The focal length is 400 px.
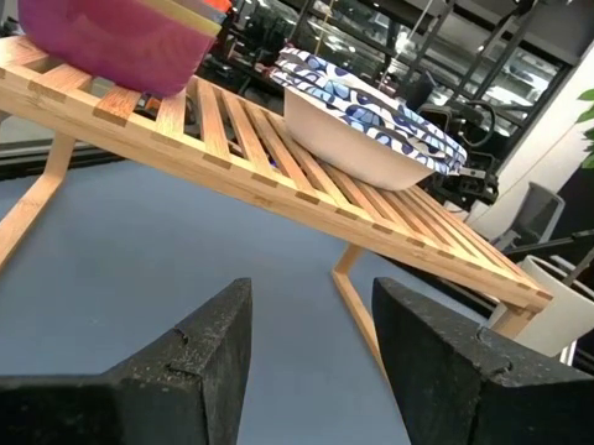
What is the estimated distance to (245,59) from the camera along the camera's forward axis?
3.87m

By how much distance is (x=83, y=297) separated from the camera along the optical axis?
308 millimetres

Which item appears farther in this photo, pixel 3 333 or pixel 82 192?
pixel 82 192

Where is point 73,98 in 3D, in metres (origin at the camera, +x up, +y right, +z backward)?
(0.057, -0.102, -0.177)

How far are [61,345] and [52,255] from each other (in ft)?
0.34

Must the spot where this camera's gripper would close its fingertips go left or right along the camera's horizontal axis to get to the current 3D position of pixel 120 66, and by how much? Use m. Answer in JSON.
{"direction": "left", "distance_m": 0.108}

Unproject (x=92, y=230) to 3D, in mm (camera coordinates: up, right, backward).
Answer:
(-8, -206, -392)

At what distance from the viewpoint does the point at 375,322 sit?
10.4 centimetres

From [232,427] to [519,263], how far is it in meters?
0.79

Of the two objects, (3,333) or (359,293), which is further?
(359,293)

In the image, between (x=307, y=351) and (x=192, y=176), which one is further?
(x=307, y=351)

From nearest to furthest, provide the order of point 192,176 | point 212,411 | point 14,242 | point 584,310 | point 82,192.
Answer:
point 212,411 < point 192,176 < point 14,242 < point 82,192 < point 584,310

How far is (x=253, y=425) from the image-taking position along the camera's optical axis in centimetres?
28.3

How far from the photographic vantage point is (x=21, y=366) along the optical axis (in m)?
0.23

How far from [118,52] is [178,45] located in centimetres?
3.6

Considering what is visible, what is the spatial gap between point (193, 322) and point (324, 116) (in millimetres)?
253

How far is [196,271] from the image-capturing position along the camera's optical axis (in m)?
0.42

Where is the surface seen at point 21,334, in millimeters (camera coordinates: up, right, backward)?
(-74, -183, -253)

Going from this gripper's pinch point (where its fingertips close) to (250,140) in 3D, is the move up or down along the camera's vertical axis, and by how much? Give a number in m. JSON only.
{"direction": "up", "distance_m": 0.078}

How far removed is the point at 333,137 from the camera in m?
0.31

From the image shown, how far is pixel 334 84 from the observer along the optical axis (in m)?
0.30

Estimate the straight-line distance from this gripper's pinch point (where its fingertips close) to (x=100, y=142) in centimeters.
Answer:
14.2

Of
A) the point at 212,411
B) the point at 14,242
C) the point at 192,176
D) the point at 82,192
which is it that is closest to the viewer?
the point at 212,411

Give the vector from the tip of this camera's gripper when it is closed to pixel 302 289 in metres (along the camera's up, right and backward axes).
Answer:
(-0.063, 0.002, -0.387)

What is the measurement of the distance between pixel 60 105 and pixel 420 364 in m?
0.18

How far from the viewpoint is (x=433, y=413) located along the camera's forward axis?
7.5 centimetres

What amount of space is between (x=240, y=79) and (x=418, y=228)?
3.96 metres
